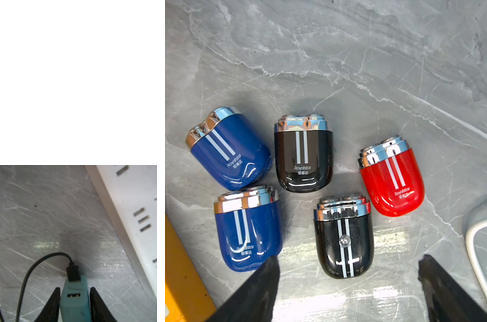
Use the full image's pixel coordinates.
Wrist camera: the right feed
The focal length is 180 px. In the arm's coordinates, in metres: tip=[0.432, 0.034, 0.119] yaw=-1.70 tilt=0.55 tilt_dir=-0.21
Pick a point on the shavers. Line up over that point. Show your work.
Shavers: at (303, 159)
Where the gripper would land: (347, 227)
Gap right in the image ≈ -0.041 m
Gap up in the image ≈ 0.057 m
Image right, in the arm's axes = (cos(yaw), sin(yaw)) = (cos(-1.70), sin(-1.70)) = (-0.129, -0.992)
Image up, in the arm's axes = (-sin(yaw), cos(yaw)) = (0.992, -0.129)
Move = gap right × image right + gap up × image up = -0.041 × (-0.129, -0.992) + 0.057 × (0.992, -0.129) = (0.062, 0.033) m
Target = tip + move = (0.432, 0.034) + (0.062, 0.033) = (0.494, 0.067) m
Length of the move = √(0.062² + 0.033²) = 0.070 m
Lined up before moving (within 0.02 m)? 0.070 ≥ 0.02, so no
